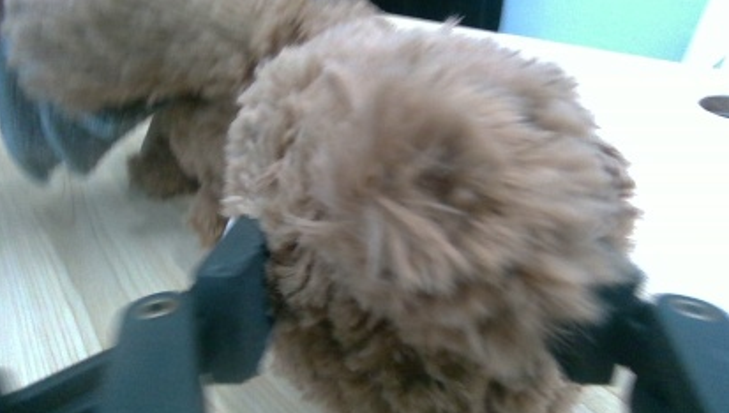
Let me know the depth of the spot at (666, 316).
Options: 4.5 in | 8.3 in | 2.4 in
2.4 in
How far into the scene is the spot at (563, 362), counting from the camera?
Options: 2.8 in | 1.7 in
2.8 in
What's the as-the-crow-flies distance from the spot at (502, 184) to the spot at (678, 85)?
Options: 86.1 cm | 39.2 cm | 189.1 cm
39.2 cm
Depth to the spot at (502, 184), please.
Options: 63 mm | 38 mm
63 mm
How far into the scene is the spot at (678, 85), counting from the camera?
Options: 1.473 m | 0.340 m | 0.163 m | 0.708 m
0.340 m
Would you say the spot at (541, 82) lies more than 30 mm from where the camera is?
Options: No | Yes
Yes
